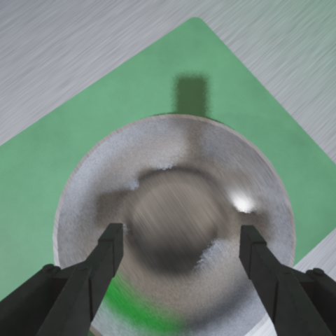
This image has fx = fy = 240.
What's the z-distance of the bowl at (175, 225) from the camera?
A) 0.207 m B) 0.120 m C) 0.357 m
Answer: A) 0.207 m
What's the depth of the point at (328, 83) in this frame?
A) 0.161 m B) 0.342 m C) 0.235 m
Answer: C) 0.235 m
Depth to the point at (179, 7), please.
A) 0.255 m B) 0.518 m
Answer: A) 0.255 m
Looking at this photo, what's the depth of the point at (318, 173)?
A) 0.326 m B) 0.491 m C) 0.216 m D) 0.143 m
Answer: C) 0.216 m
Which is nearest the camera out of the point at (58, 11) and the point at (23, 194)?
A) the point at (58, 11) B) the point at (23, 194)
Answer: B) the point at (23, 194)
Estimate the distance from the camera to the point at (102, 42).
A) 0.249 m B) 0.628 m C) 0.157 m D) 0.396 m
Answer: A) 0.249 m
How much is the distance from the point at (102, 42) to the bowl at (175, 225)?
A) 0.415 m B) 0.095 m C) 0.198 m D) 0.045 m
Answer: C) 0.198 m
